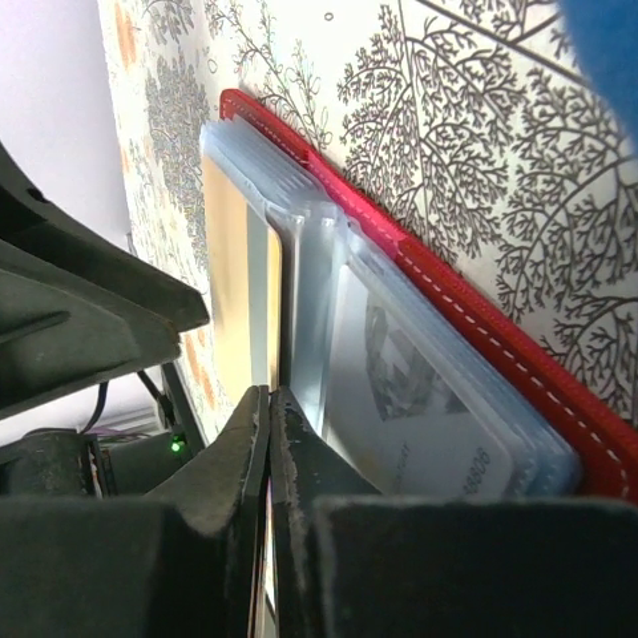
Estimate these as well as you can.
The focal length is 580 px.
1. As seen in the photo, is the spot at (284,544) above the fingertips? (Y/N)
N
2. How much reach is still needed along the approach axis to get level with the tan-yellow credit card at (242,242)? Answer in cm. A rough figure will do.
3 cm
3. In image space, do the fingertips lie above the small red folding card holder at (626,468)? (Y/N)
Y
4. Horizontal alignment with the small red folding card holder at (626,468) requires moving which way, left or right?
right
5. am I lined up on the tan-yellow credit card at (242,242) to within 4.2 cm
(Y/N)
Y
